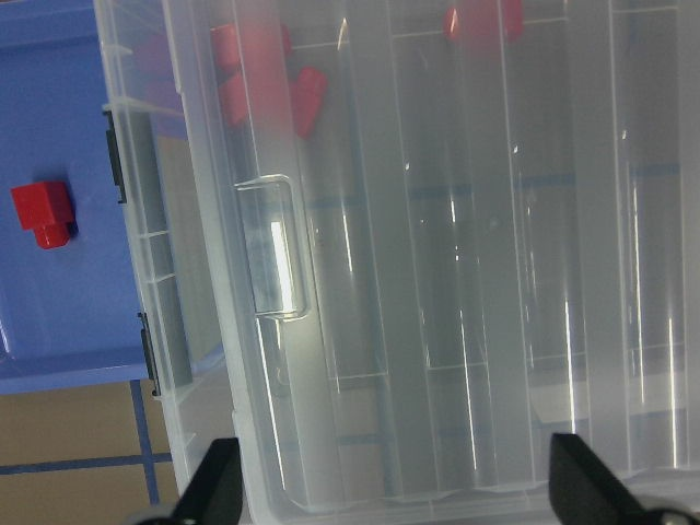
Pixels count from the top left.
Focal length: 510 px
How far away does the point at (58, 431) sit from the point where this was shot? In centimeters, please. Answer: It's roughly 49.9cm from the lens.
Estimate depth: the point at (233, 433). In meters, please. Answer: I'd estimate 0.394m.
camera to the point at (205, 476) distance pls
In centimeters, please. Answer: Roughly 12.3cm from the viewpoint.
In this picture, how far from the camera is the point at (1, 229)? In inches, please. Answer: The depth is 18.3in.
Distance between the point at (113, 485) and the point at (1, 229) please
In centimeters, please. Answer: That's roughly 27.1cm.
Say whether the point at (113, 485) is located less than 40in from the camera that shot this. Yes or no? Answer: Yes
